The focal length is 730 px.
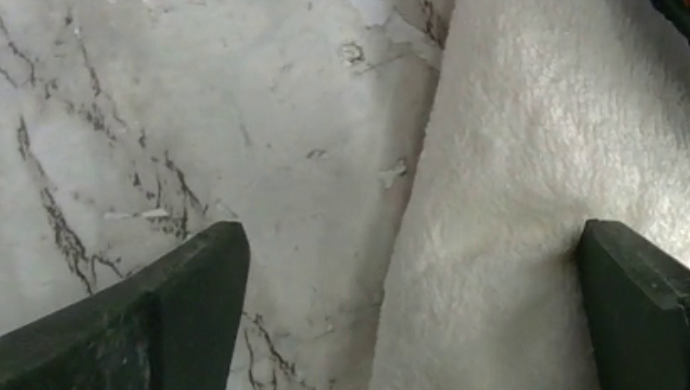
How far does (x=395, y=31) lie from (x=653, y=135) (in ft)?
0.217

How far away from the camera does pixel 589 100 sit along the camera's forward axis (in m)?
0.151

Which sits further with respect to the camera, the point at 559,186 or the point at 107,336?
the point at 559,186

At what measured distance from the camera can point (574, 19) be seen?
0.502 ft

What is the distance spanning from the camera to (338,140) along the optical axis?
0.171m

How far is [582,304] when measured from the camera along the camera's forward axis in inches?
5.71

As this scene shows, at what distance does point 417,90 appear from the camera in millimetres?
180

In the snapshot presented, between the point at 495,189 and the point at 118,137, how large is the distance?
0.076m

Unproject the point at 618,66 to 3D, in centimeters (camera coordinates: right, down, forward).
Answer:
(6.0, -2.8, 15.2)

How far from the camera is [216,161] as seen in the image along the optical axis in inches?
6.30

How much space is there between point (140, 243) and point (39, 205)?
2.0 cm

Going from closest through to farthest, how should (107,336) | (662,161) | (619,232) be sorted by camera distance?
(107,336), (619,232), (662,161)

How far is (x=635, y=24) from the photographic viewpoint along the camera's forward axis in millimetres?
154

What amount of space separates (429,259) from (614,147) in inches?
1.82

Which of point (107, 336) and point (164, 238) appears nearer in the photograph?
point (107, 336)

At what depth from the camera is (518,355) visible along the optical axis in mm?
143

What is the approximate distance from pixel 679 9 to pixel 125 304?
10.9 centimetres

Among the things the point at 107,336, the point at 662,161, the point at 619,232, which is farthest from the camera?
the point at 662,161

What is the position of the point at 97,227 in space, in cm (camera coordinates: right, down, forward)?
(-4.7, 0.6, 15.1)

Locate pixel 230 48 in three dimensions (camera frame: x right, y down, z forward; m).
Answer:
(-0.024, -0.032, 0.161)

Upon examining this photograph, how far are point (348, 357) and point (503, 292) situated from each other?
0.149 feet

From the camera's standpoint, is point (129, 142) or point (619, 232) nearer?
point (619, 232)

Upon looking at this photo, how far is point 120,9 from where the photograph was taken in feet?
0.498
